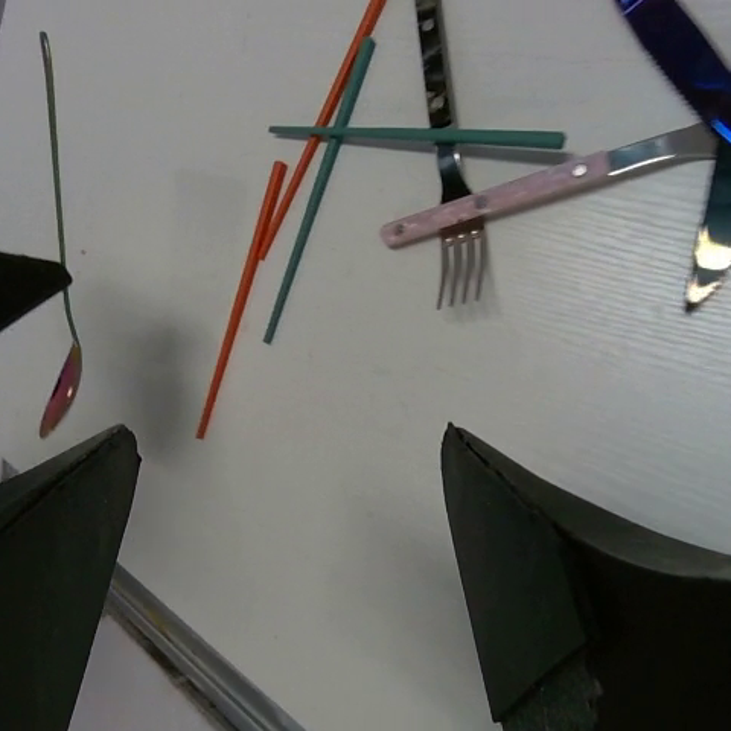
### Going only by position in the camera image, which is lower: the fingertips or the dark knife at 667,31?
the fingertips

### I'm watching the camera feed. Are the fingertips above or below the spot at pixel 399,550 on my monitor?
above

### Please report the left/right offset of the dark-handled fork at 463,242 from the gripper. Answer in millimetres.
81 millimetres right

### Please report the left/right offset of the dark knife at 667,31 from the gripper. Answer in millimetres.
157 millimetres right

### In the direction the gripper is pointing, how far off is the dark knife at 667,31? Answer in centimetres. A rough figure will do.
19 centimetres

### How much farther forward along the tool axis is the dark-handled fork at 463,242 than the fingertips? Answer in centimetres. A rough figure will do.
16 centimetres

